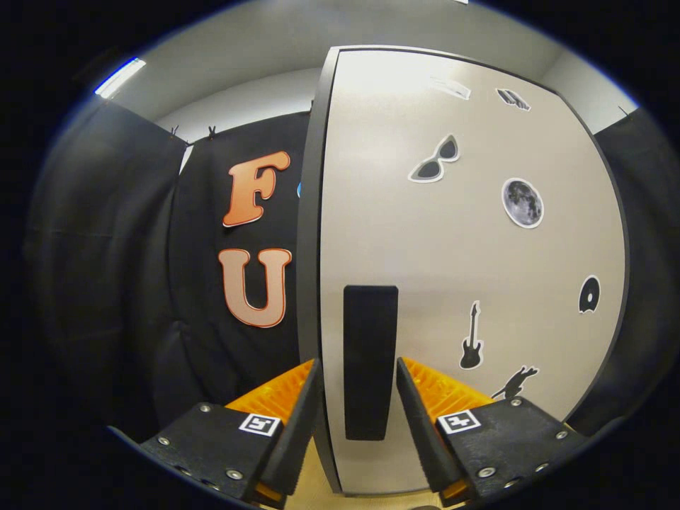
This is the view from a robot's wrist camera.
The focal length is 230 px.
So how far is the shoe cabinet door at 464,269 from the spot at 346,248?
8.1 cm

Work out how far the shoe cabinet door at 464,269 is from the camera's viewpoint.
13.8 cm

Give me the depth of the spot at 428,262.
14.3 cm

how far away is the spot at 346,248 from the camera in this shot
15.4 cm

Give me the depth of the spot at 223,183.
78.7 cm

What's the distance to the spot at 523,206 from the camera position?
13.2 cm

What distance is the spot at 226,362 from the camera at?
72.5 cm

